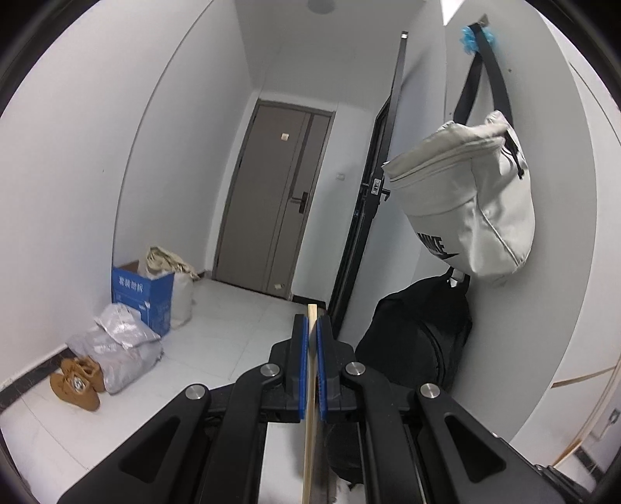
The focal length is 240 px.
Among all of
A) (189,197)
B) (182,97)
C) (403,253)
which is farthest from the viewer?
(189,197)

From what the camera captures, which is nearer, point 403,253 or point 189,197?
point 403,253

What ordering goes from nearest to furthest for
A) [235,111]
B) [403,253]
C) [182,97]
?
[403,253] < [182,97] < [235,111]

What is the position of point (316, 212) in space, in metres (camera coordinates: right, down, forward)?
(0.058, -0.513, 2.288)

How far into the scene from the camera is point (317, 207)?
7.480ft

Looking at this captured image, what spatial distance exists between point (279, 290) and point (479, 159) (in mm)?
2314

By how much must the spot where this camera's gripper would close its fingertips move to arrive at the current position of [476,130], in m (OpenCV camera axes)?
(0.191, -0.189, 0.061)

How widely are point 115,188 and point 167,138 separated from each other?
0.489 meters

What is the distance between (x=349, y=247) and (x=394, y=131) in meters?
1.278

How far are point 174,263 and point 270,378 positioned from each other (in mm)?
1404

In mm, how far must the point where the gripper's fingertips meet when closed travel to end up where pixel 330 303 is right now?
2181

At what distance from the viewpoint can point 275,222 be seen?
2.311 meters

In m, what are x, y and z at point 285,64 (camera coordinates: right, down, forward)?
(-0.261, -2.118, 1.860)

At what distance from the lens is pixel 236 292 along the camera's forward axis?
7.353ft

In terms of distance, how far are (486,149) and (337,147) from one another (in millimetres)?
2243

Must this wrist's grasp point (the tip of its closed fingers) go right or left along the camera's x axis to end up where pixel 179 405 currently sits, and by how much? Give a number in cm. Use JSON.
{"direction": "left", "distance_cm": 3.9}

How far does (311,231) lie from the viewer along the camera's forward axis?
2318 millimetres

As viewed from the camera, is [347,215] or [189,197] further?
[347,215]

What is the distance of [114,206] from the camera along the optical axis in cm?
83.2

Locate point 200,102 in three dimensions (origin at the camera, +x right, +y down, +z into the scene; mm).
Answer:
(-764, -1131, 1255)

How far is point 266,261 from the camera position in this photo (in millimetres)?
2378

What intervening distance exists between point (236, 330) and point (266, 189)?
1405 millimetres

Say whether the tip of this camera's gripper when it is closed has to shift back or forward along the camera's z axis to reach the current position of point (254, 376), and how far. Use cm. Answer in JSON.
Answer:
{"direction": "back", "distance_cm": 5.8}

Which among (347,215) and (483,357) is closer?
(483,357)

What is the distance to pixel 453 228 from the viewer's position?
25.7cm

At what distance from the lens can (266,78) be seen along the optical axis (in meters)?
1.980

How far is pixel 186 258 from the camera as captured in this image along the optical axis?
73.20 inches
